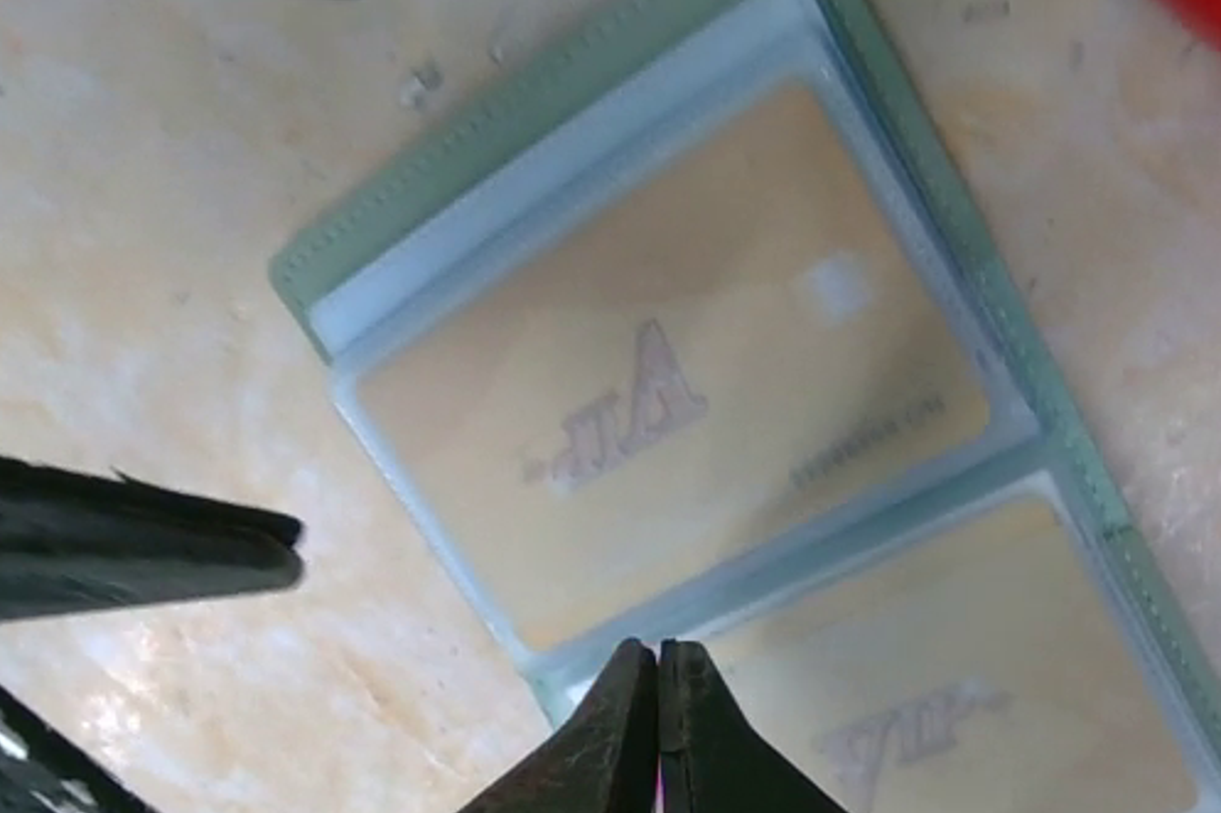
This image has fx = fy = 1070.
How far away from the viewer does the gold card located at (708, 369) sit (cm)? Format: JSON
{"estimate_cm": 16.3}
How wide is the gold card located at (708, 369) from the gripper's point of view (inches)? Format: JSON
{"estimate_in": 2.2}
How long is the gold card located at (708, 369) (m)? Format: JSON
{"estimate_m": 0.088}
